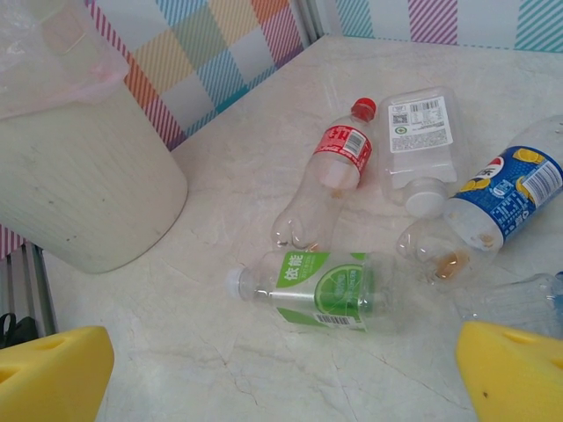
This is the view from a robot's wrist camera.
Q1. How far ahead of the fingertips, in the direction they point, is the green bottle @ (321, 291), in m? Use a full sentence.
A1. The forward distance from the fingertips along the approach axis to the green bottle @ (321, 291) is 0.153 m.

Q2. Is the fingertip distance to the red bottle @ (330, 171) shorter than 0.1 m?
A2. no

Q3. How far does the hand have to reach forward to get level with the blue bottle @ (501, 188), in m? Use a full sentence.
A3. Along the tool axis, the blue bottle @ (501, 188) sits beyond the tool tip by 0.187 m.

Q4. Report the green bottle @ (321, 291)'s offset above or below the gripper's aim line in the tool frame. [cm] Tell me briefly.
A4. It's 10.7 cm down.

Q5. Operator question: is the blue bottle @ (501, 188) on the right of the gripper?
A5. yes

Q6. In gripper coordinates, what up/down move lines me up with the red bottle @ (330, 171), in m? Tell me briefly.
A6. It's 0.054 m down.

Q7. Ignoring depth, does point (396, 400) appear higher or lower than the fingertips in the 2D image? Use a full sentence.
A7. In the 2D image, point (396, 400) appears lower than the fingertips.

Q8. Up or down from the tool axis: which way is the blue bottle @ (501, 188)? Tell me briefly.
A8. Shift down.

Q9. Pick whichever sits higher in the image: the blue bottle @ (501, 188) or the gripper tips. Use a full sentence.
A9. The blue bottle @ (501, 188) is higher in the image.

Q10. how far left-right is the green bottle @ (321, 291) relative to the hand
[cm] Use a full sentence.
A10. The left/right displacement of the green bottle @ (321, 291) relative to the tool tip is 3.3 cm right.

